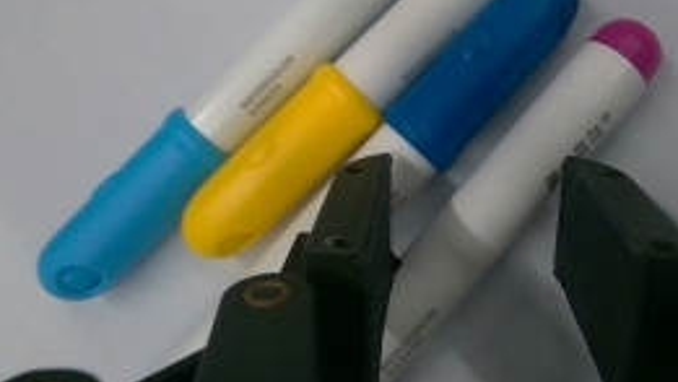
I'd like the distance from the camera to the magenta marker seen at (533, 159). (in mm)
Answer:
Around 105 millimeters.
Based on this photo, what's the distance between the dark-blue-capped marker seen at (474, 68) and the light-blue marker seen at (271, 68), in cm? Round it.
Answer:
Around 4 centimeters.
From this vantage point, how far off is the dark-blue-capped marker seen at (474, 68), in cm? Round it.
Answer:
Around 11 centimeters.
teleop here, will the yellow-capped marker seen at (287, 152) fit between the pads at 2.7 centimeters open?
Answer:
Yes.
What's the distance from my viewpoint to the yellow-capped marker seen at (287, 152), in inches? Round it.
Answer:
Around 4 inches.
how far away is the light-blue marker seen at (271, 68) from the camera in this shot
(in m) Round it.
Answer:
Around 0.12 meters.
